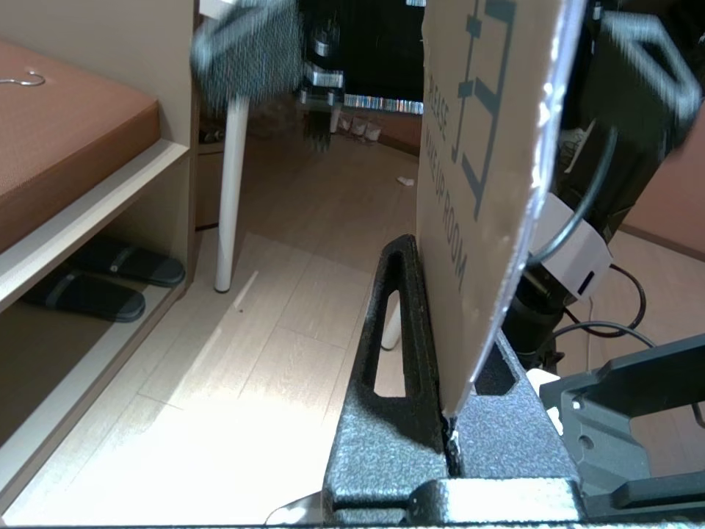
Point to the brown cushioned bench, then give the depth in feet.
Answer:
(x=53, y=169), 2.3 ft
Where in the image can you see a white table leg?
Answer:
(x=229, y=192)
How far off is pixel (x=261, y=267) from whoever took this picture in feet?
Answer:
4.5
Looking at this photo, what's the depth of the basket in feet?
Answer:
no basket in view
